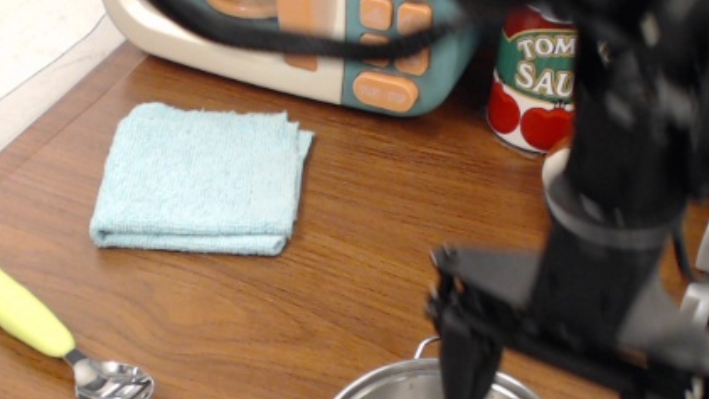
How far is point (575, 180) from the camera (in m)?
0.29
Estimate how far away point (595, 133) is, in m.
0.28
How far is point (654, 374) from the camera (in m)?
0.33
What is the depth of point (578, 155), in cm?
28.3
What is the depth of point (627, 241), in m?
0.28
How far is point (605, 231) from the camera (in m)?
0.28
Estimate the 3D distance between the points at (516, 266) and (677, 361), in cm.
6.0
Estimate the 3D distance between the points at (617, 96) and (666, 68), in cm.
2.1
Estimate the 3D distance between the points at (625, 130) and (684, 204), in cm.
3.8
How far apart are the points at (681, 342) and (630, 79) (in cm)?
8.7
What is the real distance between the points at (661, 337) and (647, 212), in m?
0.05
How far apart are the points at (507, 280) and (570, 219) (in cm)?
5.1
